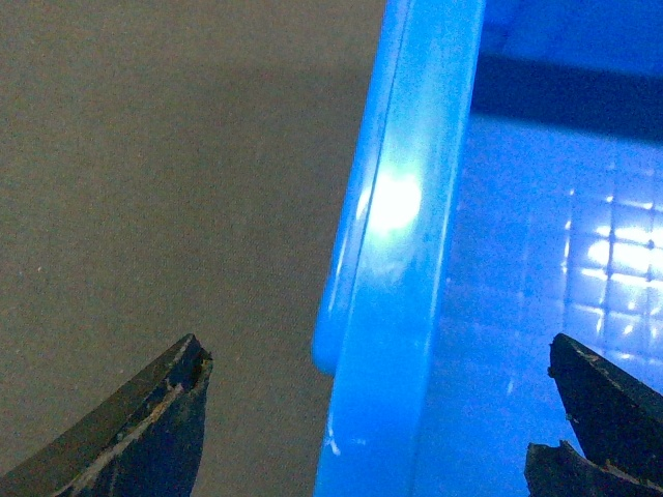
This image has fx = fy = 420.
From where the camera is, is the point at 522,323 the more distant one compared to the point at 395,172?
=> Yes
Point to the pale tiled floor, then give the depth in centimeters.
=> Not in frame
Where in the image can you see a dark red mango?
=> Not in this picture
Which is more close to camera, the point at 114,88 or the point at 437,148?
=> The point at 437,148
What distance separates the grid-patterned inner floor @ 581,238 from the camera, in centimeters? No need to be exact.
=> 23 centimetres
